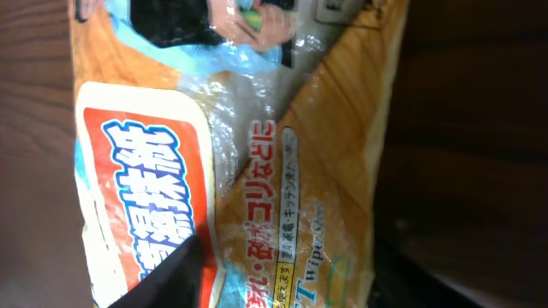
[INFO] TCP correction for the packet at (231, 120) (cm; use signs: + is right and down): -0.9, -5.0
